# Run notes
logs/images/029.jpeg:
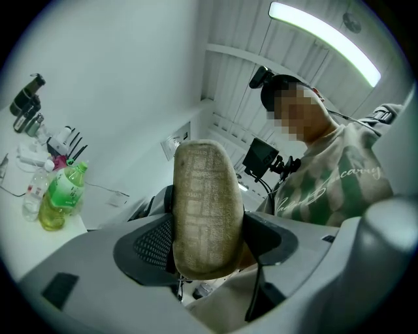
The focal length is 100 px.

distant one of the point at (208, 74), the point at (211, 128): The point at (211, 128)
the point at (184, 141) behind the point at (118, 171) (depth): 0.8 meters
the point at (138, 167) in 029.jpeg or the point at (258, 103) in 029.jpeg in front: The point at (138, 167) in 029.jpeg
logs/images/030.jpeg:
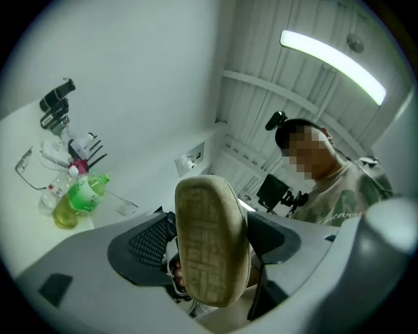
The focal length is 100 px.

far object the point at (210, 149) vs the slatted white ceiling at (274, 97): The point at (210, 149)
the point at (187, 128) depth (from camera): 1.4 meters
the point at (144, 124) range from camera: 0.9 meters
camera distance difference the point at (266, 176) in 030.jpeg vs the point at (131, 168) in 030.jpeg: 0.9 meters
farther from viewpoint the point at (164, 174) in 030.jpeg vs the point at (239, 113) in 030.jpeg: The point at (239, 113) in 030.jpeg
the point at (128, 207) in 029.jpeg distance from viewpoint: 1.2 meters
